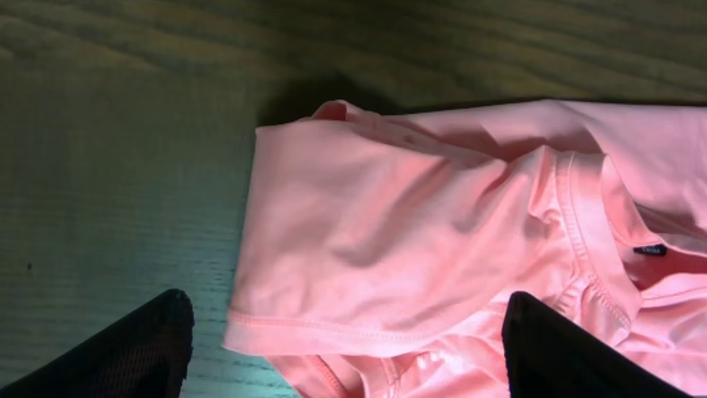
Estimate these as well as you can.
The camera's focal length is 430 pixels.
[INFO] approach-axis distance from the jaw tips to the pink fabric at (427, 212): 100 mm
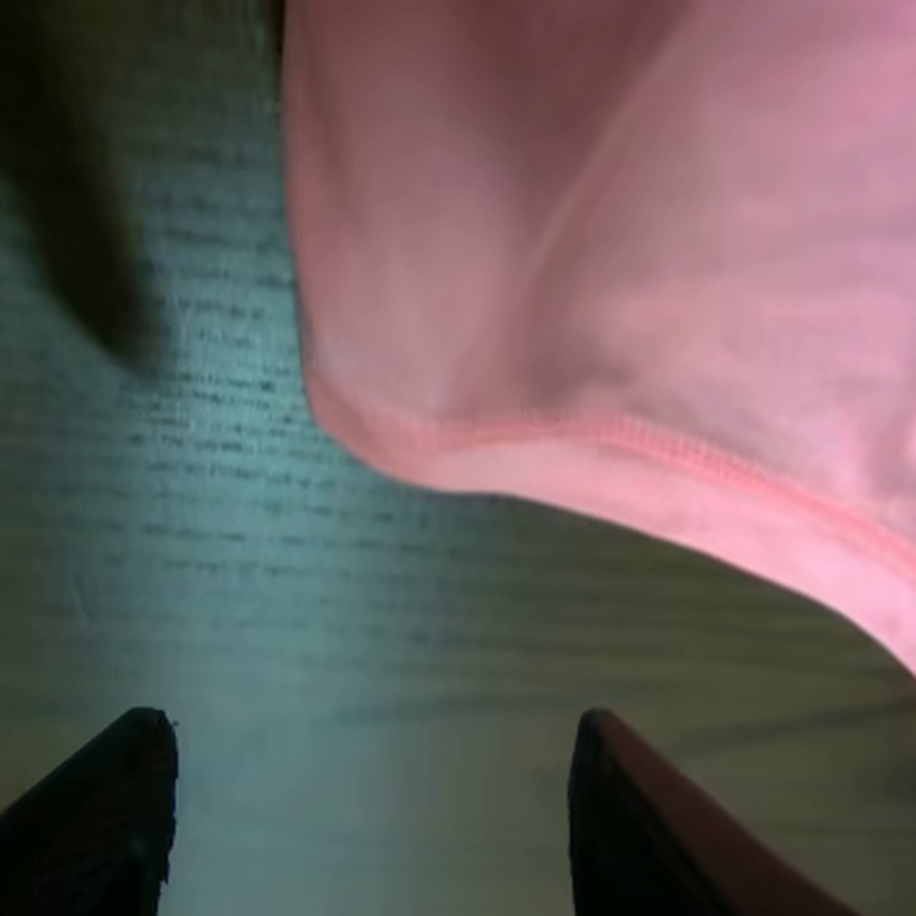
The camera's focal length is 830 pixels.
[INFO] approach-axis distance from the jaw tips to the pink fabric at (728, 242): 38 mm
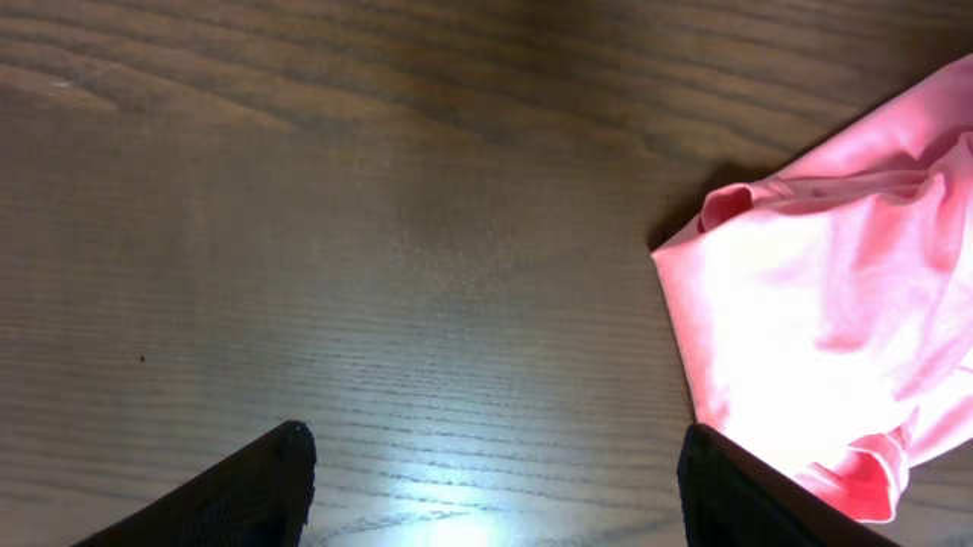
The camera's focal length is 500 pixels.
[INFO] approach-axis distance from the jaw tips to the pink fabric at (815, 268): 136 mm
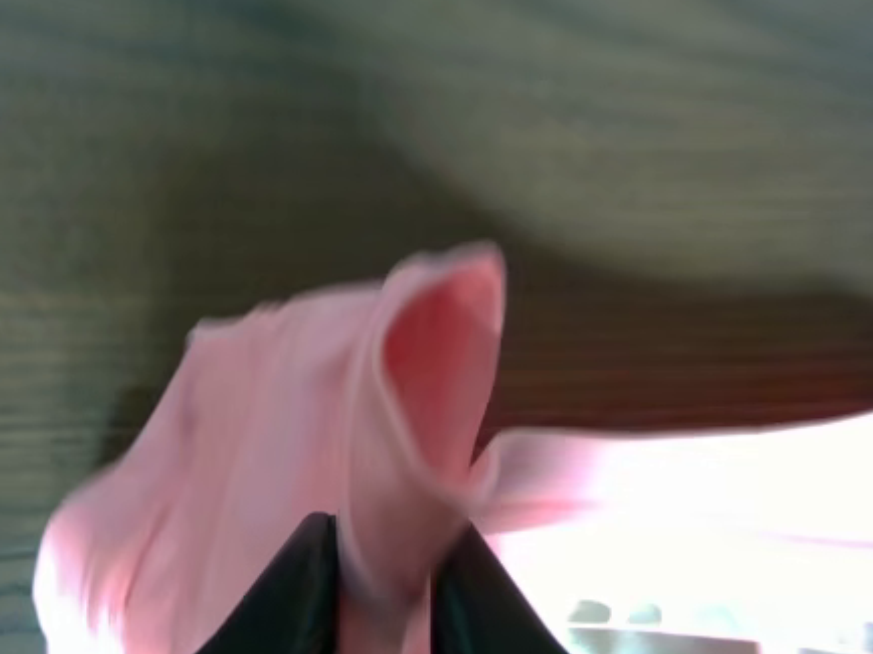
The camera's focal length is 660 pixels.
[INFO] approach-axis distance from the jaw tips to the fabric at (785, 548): 82 mm
